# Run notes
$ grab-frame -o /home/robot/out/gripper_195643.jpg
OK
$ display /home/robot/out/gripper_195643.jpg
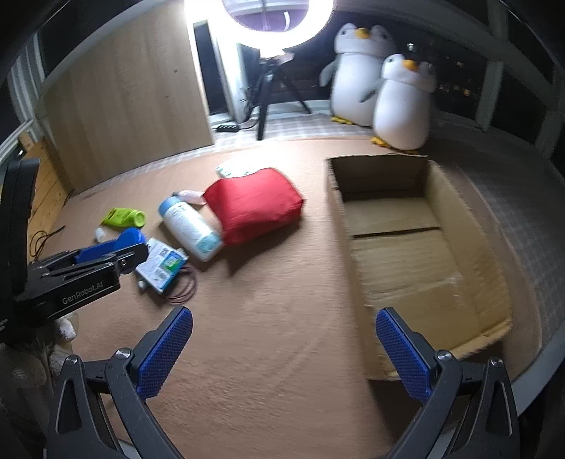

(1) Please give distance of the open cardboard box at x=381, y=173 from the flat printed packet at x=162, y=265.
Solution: about 32.3 centimeters
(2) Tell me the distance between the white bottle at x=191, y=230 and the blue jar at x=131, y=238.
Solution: about 10.3 centimeters
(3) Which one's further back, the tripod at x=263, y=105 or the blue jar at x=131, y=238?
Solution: the tripod
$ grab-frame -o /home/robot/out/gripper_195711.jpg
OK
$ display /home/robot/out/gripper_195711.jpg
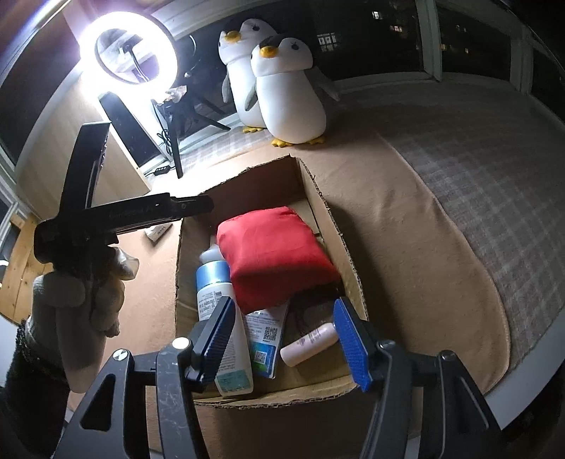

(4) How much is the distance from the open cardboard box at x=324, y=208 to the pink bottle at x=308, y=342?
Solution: about 12.5 centimeters
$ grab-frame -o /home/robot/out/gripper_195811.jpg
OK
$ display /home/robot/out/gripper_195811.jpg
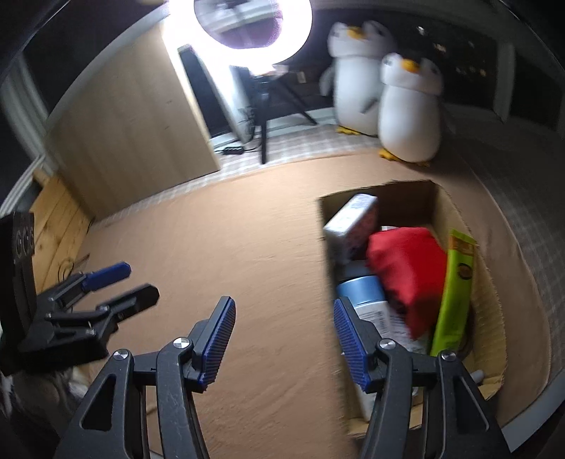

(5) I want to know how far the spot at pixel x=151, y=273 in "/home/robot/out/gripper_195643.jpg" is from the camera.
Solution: about 24.5 centimeters
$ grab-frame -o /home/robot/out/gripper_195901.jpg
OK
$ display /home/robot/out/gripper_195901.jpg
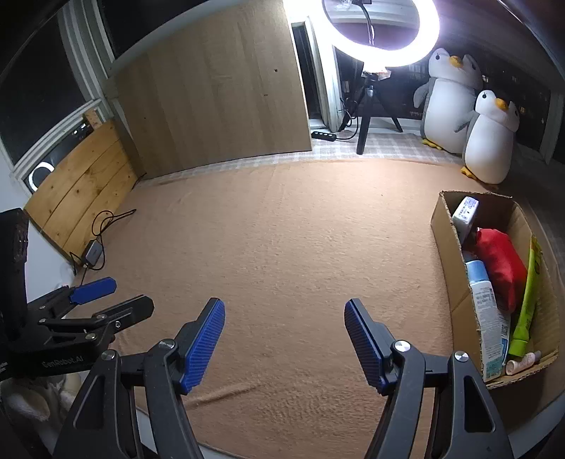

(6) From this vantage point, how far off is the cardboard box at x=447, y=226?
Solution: about 21.9 centimeters
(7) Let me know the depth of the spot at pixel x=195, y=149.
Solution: about 52.9 centimeters
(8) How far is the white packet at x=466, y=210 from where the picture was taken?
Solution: about 20.6 centimeters
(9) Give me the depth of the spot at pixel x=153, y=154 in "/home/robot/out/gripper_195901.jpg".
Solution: about 55.8 centimeters
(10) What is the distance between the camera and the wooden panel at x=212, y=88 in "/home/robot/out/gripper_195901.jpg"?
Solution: about 40.4 centimeters
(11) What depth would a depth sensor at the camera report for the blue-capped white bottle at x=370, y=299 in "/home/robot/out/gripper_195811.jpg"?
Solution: about 19.1 centimeters
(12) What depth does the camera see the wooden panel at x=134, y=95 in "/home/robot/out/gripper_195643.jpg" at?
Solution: about 33.3 centimeters
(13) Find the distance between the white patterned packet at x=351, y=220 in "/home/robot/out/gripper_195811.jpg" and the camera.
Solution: about 22.1 centimeters
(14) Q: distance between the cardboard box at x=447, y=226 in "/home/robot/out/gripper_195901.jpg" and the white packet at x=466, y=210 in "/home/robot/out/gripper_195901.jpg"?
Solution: about 3.9 centimeters
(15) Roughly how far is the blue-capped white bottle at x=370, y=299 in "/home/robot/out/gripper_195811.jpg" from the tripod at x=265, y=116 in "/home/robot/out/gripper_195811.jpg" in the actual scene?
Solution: about 39.8 centimeters
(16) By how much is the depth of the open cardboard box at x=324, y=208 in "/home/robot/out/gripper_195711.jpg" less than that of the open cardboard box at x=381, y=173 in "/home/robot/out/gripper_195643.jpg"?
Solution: 7.1 centimeters
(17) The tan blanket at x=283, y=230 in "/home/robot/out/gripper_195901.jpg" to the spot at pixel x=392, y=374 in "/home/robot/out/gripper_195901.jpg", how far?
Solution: about 29.3 centimeters
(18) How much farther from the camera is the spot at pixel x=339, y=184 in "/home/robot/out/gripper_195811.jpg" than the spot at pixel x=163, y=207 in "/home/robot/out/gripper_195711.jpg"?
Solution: 20.7 centimeters
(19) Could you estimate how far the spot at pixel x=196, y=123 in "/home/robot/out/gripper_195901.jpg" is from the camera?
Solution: about 47.4 centimeters
